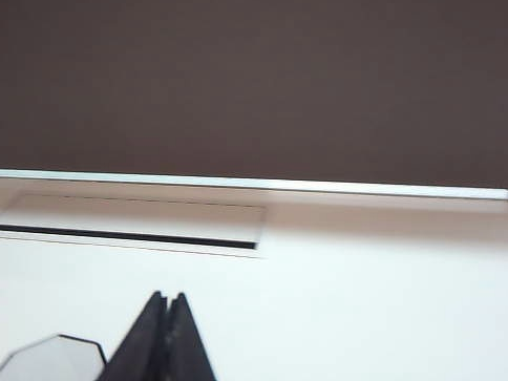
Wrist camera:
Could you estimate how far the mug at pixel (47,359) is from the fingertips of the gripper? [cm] roughly 28.4 cm
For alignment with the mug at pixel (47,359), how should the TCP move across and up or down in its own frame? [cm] left 10.9 cm, down 22.6 cm
